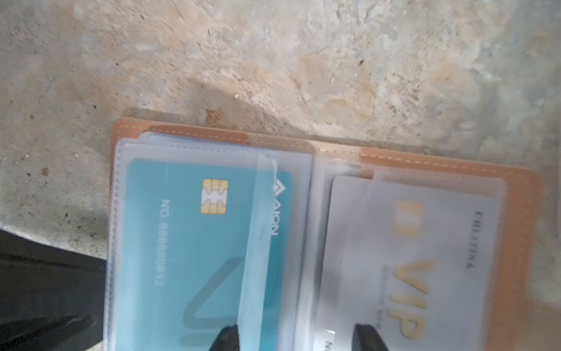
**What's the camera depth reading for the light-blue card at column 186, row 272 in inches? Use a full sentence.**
Seen from the camera, the light-blue card at column 186, row 272 lies at a depth of 4.9 inches.

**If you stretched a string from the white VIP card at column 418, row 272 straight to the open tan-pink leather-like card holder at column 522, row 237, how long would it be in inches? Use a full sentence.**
Taking depth into account, the white VIP card at column 418, row 272 and the open tan-pink leather-like card holder at column 522, row 237 are 1.5 inches apart.

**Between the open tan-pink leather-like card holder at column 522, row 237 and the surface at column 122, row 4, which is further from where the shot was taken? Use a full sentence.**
In this photo, of the surface at column 122, row 4 and the open tan-pink leather-like card holder at column 522, row 237, the more distant one is the surface at column 122, row 4.

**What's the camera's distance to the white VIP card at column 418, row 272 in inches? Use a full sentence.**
The distance from the camera to the white VIP card at column 418, row 272 is 4.8 inches.

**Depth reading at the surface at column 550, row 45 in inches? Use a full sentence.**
Along the camera's viewing axis, the surface at column 550, row 45 is 4.1 inches out.

